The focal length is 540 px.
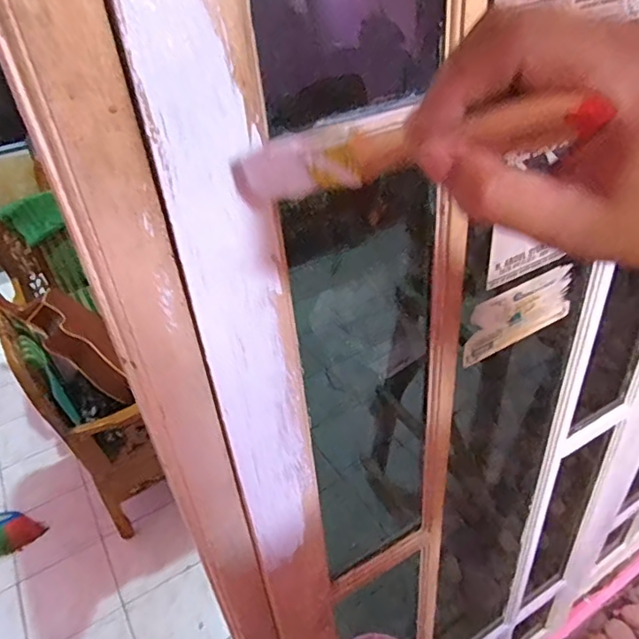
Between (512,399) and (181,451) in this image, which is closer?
(181,451)

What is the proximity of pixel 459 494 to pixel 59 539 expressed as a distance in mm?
1591

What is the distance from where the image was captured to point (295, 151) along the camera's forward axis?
24.6cm

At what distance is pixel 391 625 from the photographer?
109.0cm

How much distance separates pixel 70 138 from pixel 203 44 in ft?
0.243

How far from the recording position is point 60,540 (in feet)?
7.041

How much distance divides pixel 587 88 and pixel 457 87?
42 millimetres

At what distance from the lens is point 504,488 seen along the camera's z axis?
1737 millimetres

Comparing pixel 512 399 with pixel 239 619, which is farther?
pixel 512 399

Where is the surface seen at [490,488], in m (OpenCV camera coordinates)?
(0.550, 0.544, 1.720)

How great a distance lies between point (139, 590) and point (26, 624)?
1.345 ft

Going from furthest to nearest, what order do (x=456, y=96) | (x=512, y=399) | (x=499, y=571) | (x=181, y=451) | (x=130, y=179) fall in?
(x=512, y=399), (x=499, y=571), (x=181, y=451), (x=130, y=179), (x=456, y=96)

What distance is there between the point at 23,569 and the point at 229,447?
2.180 meters

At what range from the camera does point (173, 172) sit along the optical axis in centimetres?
26.8

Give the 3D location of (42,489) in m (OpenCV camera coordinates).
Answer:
(-1.197, 0.735, 2.311)

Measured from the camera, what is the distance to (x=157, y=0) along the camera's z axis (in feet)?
0.752

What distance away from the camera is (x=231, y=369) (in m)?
0.346

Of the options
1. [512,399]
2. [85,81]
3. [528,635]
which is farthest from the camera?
[512,399]

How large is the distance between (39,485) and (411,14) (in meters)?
2.534

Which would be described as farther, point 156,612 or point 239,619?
point 156,612

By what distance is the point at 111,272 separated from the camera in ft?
0.928

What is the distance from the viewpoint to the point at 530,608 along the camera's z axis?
3.342ft

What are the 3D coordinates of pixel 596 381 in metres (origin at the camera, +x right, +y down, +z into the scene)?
(0.558, 0.124, 1.081)
